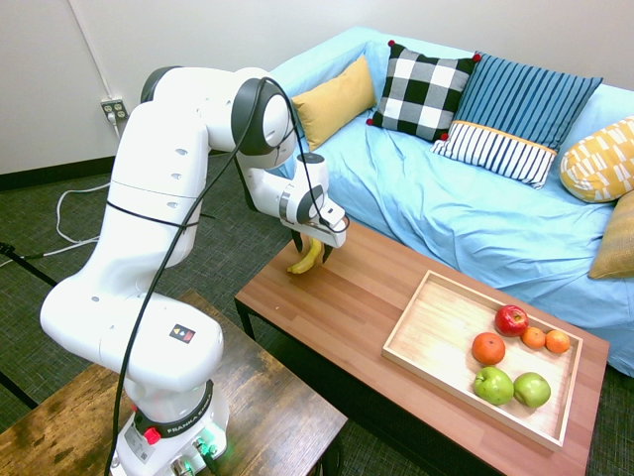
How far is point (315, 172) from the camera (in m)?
0.943
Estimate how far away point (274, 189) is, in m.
0.931
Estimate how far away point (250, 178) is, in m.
0.859
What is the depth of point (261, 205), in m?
0.941
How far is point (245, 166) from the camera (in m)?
0.816
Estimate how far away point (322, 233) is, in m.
1.094
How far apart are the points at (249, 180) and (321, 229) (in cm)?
29.2
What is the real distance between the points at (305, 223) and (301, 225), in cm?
18.2
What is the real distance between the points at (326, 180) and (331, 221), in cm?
10.8
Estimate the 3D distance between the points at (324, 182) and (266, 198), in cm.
15.2
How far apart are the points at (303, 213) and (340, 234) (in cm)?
18.2
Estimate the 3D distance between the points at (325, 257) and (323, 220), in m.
0.165
